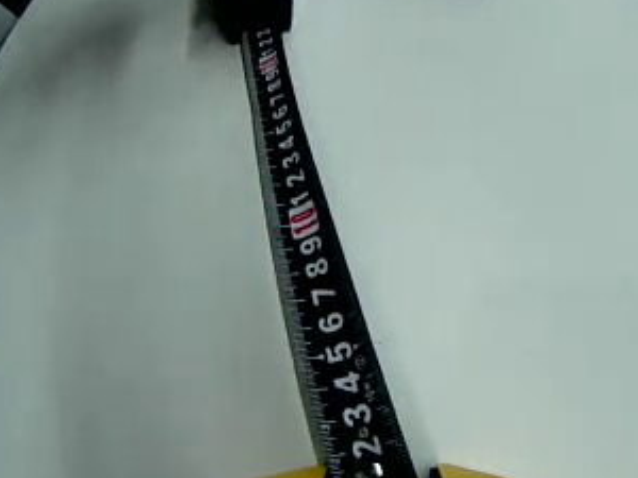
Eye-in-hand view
<question>Which one is closer up, the spot at column 475, row 179 or the spot at column 90, row 468?</question>
<answer>The spot at column 90, row 468.</answer>
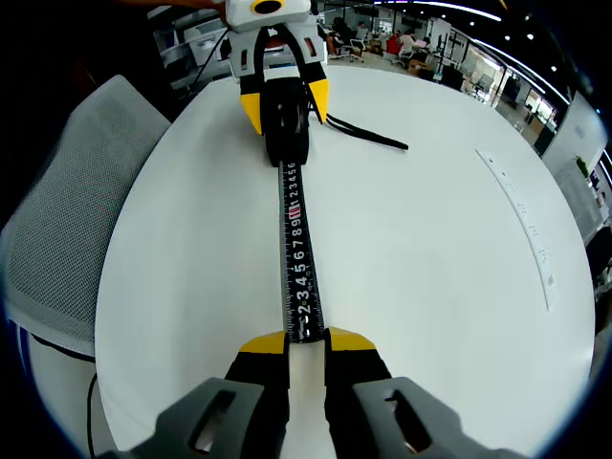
<question>Which one is closer up, the spot at column 273, row 194 or the spot at column 386, row 364?</question>
<answer>The spot at column 386, row 364.</answer>
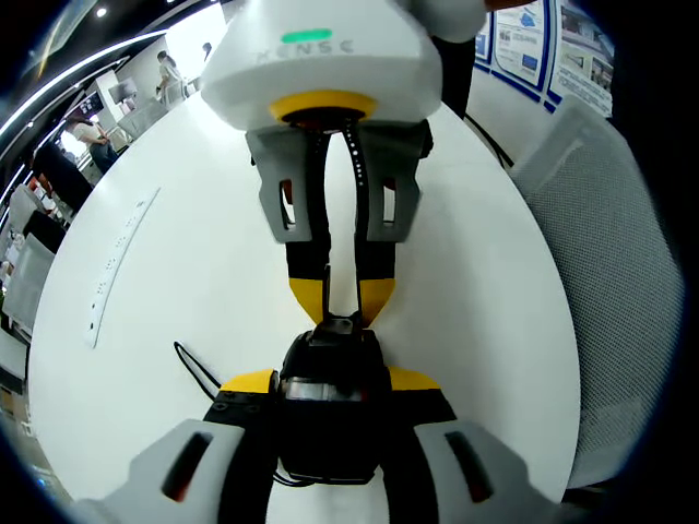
<question>Which one is closer up, the spot at column 507, row 200 or the spot at column 265, row 328?</question>
<answer>The spot at column 265, row 328.</answer>
